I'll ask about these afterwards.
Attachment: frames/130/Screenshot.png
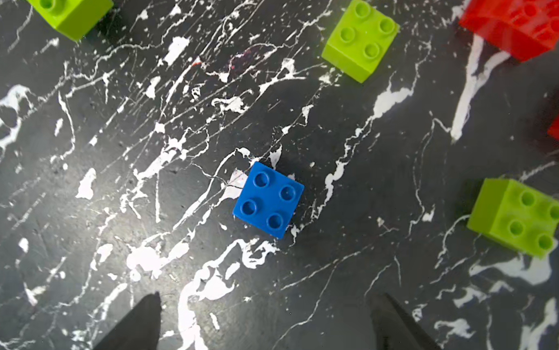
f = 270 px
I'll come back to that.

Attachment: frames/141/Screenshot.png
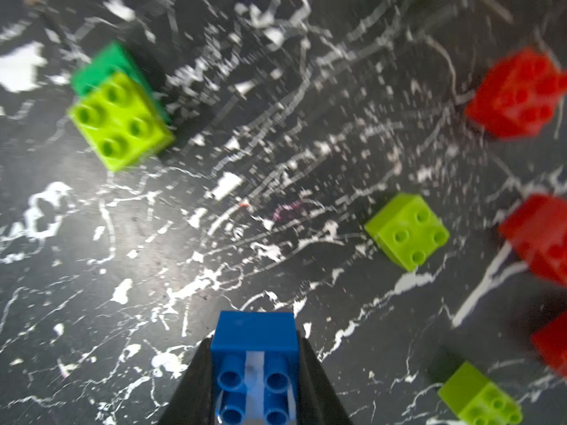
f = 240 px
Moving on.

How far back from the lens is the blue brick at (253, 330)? 3.4 in
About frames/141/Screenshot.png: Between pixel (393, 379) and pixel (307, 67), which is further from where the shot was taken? pixel (393, 379)
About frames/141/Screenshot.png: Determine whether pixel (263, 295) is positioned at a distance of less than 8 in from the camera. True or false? true
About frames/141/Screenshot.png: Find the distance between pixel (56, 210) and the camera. 5.5 in
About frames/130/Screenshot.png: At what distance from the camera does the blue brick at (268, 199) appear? 6.2 in
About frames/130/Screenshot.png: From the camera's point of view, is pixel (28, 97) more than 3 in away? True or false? true
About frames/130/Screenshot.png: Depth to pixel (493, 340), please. 7.1 in
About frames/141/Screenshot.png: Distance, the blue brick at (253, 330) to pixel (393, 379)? 6.1 in
